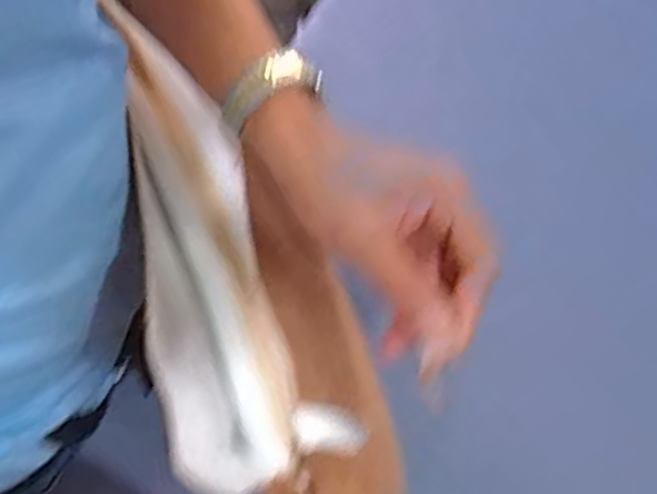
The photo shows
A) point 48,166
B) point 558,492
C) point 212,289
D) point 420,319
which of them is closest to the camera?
point 48,166

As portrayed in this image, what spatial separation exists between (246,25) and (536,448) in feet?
2.124

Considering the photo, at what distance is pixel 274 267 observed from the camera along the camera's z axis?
399 mm

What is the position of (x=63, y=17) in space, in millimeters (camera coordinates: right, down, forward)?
(-104, -90, 277)

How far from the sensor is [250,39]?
0.373 meters

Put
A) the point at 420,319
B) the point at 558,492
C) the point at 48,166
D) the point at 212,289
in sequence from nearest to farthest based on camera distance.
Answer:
the point at 48,166
the point at 420,319
the point at 212,289
the point at 558,492

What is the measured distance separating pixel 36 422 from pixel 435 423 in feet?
1.798

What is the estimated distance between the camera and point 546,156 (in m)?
0.905

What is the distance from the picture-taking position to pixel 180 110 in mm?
435

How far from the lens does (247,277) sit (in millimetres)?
404

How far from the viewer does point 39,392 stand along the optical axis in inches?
15.59

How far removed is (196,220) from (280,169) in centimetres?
8.4

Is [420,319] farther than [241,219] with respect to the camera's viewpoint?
No

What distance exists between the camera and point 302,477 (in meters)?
0.372

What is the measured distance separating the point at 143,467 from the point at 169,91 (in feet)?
0.903

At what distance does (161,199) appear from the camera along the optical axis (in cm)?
43.2

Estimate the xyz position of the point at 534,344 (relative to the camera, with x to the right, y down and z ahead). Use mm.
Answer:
(238, 112, 912)

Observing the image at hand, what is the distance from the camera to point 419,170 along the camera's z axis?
354mm

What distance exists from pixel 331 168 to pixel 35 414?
0.221 metres

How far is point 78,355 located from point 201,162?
129 mm

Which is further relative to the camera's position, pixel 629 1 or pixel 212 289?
pixel 629 1

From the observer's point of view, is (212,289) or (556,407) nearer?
(212,289)

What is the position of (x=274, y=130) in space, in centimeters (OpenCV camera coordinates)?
(-2.8, -5.8, 36.7)
